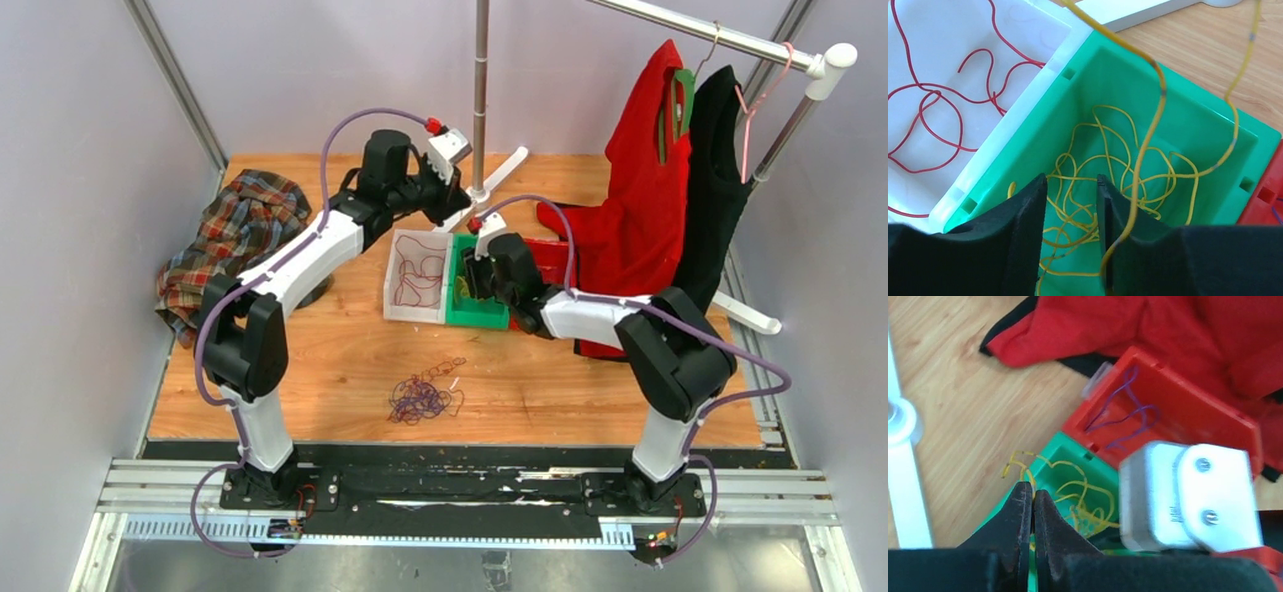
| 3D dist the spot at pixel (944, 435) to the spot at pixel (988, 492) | 8.1 cm |
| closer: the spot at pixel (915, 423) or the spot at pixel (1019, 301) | the spot at pixel (915, 423) |
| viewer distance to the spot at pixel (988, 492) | 35.7 cm |
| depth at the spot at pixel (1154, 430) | 41.3 cm |
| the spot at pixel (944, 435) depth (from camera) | 37.1 cm |
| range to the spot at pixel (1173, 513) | 13.1 cm |
